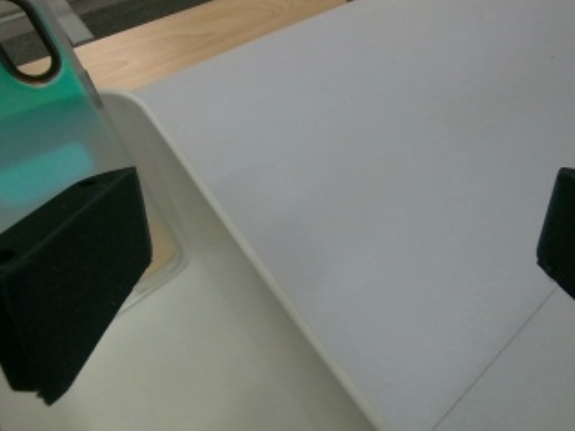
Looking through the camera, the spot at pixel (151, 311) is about 8.5in away.
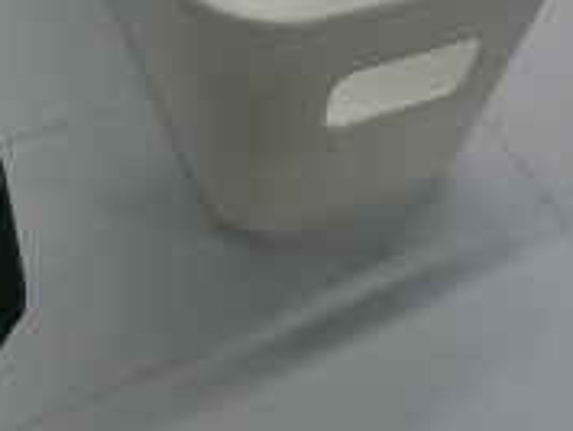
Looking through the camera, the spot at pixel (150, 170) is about 9.0in away.
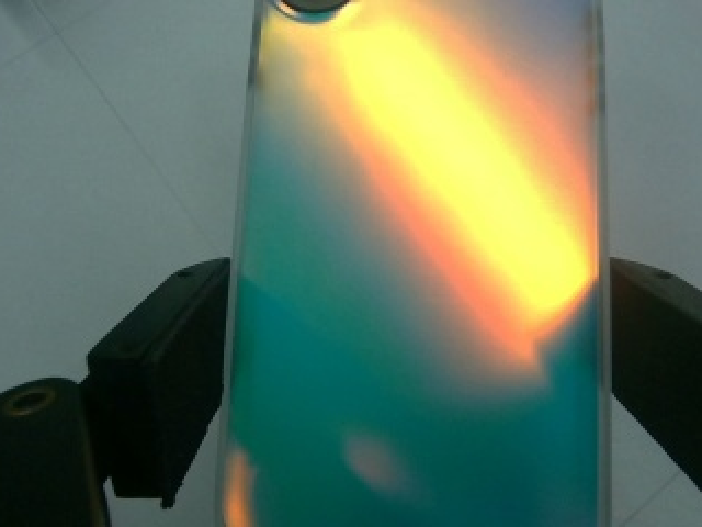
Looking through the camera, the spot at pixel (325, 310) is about 3.3in away.
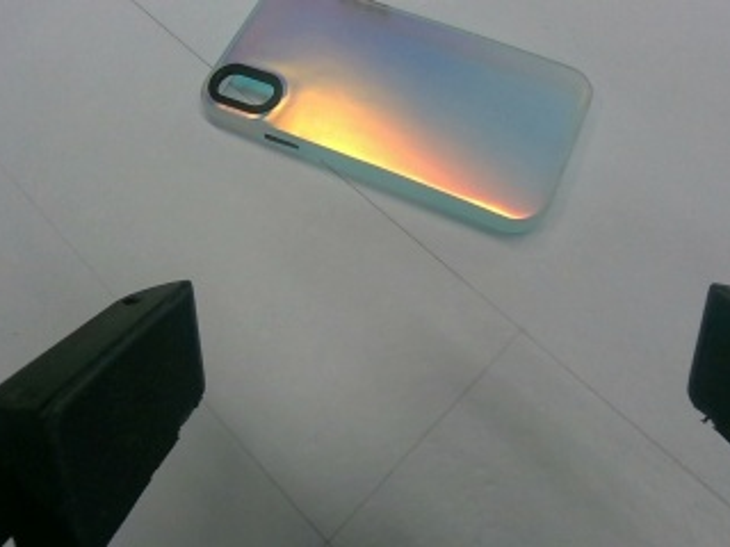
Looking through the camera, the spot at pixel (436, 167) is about 7.2in away.
